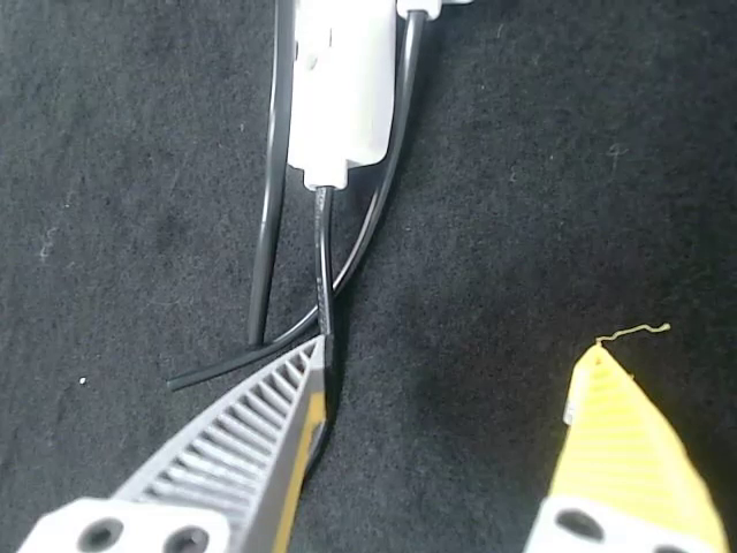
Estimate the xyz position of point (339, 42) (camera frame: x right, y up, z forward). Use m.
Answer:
(-0.004, 0.059, 0.136)

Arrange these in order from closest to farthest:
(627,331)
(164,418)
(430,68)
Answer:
(627,331) < (430,68) < (164,418)

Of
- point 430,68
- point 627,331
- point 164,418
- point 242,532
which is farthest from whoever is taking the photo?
point 164,418

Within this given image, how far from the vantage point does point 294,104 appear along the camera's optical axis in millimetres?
139

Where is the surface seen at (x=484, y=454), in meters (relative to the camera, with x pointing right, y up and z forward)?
(0.033, -0.047, 0.133)

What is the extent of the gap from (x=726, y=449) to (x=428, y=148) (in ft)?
0.330

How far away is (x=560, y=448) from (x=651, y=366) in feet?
0.094

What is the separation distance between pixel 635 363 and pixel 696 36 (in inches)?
3.13

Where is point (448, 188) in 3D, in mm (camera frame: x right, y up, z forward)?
(25, 22, 143)

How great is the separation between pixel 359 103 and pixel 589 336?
0.267 feet

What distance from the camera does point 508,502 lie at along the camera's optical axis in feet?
0.428

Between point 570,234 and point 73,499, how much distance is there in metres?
0.180

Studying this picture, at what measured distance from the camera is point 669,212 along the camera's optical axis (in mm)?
124

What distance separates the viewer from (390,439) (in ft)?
0.467

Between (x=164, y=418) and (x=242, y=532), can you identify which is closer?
(x=242, y=532)

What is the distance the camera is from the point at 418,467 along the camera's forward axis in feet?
0.456

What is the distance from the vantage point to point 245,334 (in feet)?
0.531

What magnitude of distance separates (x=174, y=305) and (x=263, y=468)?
0.100 meters

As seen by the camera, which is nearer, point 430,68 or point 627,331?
point 627,331

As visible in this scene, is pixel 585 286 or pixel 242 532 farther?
pixel 585 286

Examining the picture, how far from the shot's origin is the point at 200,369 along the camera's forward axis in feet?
0.547

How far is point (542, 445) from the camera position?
12.9 cm

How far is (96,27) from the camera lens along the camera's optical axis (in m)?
0.200
